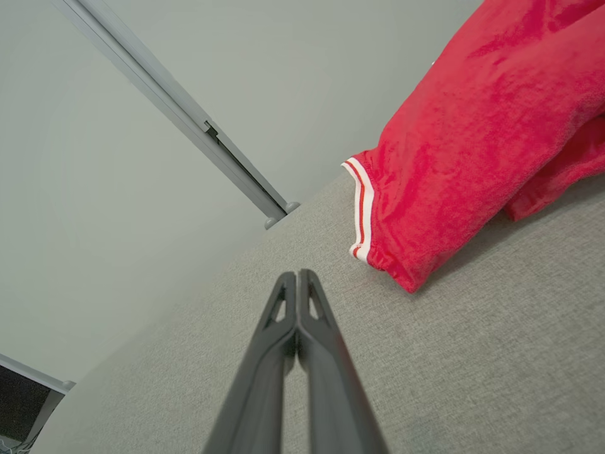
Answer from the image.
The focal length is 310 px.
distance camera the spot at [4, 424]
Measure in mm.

Around 1440 millimeters.

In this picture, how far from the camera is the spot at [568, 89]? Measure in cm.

About 15.7 centimeters.

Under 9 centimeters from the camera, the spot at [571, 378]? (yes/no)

No.

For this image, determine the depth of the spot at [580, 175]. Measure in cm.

Estimated at 16.3 centimeters.

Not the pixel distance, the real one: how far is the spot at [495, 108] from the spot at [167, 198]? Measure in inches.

Looks like 27.9 inches.

